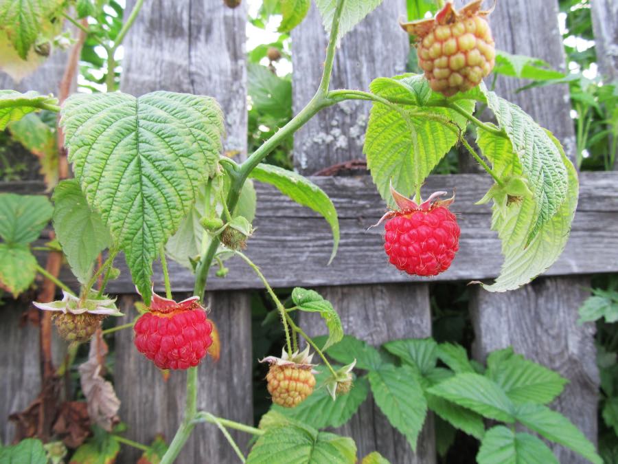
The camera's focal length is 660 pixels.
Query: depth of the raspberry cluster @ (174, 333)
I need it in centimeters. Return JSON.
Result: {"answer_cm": 17.2}
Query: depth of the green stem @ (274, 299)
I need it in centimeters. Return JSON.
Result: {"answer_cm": 19.3}
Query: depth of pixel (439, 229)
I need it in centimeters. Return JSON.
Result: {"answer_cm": 17.5}
